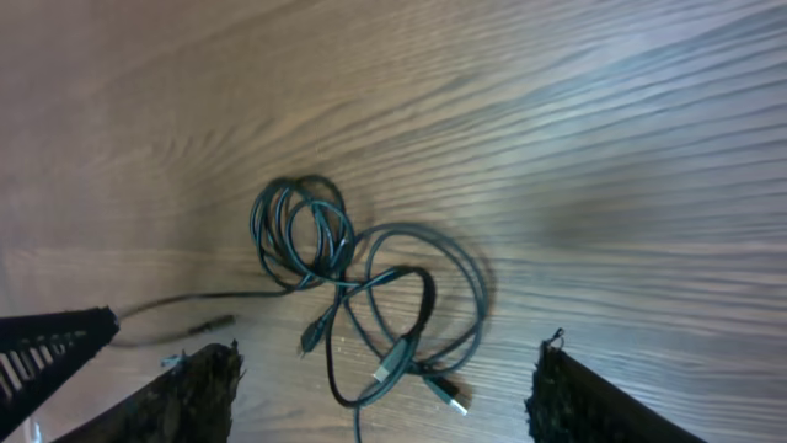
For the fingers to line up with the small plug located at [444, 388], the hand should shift 42 mm right.
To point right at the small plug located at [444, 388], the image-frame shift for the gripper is down.
